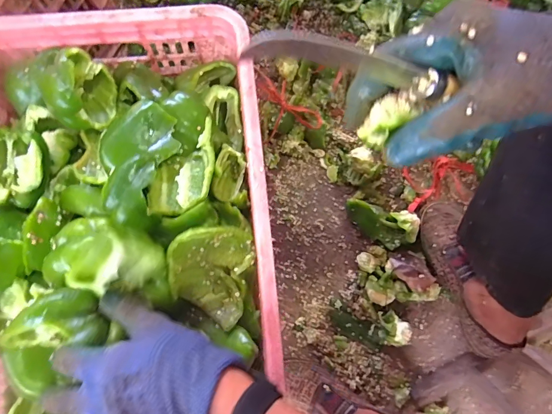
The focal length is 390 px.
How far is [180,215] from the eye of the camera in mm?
394

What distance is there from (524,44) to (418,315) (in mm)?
543

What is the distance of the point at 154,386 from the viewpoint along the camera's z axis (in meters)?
0.30

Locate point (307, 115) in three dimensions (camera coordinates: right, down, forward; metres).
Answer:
(0.056, -0.163, 0.691)

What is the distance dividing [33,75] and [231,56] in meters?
0.24

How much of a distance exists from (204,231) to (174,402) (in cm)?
15.1

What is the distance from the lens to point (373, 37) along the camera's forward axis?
71.0 cm

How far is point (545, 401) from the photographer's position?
0.64 m

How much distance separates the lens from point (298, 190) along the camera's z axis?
0.71 m

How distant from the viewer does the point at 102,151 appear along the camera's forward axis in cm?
41.4

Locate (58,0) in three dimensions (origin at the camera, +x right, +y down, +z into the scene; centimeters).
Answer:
(-32.8, -31.0, 56.6)

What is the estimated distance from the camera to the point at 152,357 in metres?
0.30

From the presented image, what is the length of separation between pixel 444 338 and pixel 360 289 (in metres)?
0.16

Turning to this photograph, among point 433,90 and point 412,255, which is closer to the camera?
point 433,90

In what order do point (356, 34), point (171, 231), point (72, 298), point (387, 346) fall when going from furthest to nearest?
1. point (356, 34)
2. point (387, 346)
3. point (171, 231)
4. point (72, 298)

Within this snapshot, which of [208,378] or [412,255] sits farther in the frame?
[412,255]

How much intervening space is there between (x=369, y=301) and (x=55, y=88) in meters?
0.54

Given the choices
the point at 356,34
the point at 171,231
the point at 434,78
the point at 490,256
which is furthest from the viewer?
the point at 356,34

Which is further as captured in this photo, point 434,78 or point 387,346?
point 387,346

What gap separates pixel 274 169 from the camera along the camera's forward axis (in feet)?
2.35

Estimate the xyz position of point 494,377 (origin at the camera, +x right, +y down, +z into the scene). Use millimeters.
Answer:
(361, 281, 654)

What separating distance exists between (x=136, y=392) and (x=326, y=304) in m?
0.42

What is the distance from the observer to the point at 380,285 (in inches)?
24.96
